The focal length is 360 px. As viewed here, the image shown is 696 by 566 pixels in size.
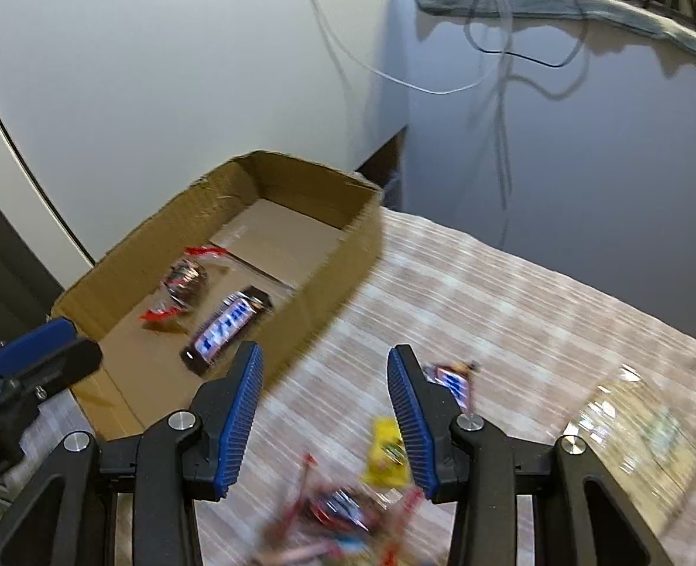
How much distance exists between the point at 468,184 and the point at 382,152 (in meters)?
0.20

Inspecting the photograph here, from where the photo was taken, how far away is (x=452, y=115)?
62.5 cm

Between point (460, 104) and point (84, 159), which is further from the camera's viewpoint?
point (460, 104)

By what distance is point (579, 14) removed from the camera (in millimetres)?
338

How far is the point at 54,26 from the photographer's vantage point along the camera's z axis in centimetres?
16.1

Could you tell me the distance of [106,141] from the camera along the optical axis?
258 millimetres

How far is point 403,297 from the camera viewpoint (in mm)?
277

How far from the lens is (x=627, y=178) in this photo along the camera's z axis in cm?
46.9

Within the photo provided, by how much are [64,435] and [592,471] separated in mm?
346

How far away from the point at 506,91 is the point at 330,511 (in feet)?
2.10

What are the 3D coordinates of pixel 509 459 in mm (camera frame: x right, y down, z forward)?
(35, 38, 66)

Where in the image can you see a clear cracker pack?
(636, 436)

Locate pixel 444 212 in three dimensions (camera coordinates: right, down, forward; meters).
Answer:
(0.228, -0.161, 0.816)

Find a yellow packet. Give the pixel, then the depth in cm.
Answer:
(387, 453), 19.5 cm

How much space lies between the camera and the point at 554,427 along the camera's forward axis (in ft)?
0.64

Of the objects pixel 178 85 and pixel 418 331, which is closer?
pixel 418 331

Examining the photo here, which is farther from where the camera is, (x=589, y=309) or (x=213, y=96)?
(x=213, y=96)

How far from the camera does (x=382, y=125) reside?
0.63 meters

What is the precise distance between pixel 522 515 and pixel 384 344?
153 mm
